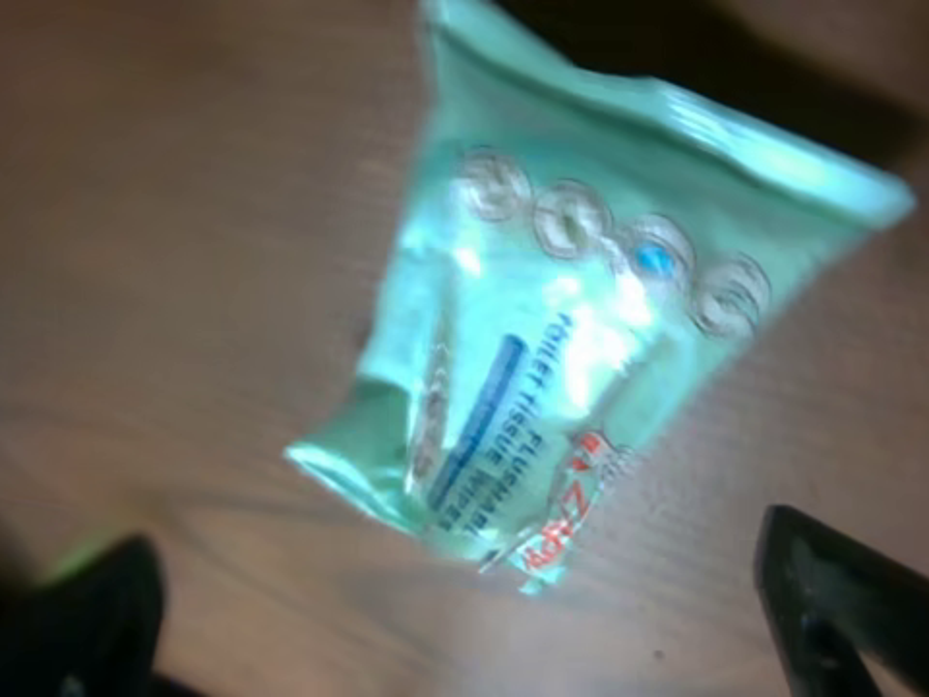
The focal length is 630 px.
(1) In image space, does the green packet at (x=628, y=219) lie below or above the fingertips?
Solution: above
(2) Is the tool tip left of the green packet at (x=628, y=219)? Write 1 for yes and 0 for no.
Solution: 1
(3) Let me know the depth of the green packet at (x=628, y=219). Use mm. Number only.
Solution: 92
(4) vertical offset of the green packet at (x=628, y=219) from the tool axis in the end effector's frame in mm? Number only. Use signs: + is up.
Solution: 50
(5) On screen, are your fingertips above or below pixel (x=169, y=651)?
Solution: above
